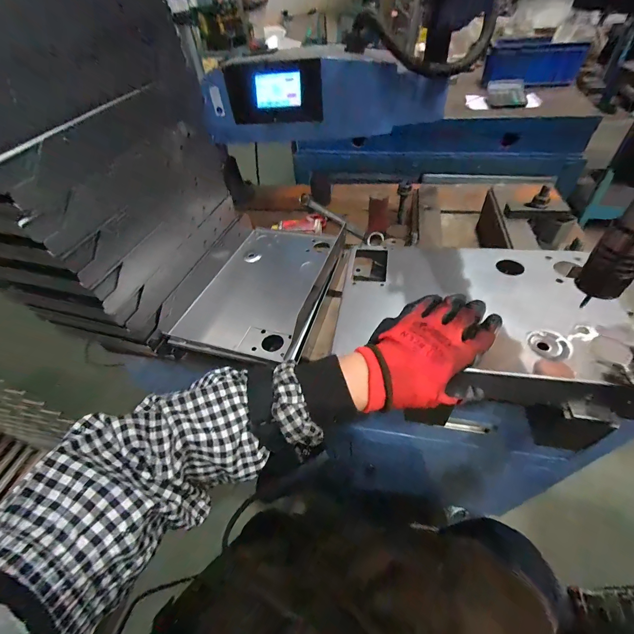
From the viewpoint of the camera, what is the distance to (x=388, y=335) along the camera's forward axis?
0.973 feet

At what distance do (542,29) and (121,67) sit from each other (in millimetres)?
2416

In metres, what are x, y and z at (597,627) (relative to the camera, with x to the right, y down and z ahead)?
(0.636, 0.702, 0.697)

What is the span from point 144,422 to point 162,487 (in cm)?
5.0

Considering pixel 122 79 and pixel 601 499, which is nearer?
pixel 122 79

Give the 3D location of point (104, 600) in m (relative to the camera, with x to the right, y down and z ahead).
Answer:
(-0.128, 0.171, 0.186)

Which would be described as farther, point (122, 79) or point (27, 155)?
point (122, 79)

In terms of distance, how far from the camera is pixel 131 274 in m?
0.403

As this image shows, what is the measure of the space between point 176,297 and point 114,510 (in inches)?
13.45

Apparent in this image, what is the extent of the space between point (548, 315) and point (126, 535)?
1.379ft

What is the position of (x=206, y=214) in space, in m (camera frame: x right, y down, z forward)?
(-0.190, -0.175, 0.528)

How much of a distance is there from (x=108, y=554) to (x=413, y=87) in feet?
2.576

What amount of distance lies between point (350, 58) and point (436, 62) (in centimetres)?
16.4

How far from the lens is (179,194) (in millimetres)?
473

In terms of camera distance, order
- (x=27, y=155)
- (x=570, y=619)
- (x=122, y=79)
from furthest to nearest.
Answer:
(x=570, y=619), (x=122, y=79), (x=27, y=155)

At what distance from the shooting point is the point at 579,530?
814 mm

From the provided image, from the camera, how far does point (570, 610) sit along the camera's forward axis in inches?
29.91

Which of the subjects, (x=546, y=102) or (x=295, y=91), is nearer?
(x=295, y=91)

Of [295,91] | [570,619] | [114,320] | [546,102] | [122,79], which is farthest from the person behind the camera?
[546,102]

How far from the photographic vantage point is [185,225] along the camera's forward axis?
19.39 inches

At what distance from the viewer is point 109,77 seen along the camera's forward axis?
17.02 inches

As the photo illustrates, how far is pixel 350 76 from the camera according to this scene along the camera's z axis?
59.6cm

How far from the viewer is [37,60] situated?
29.9 cm
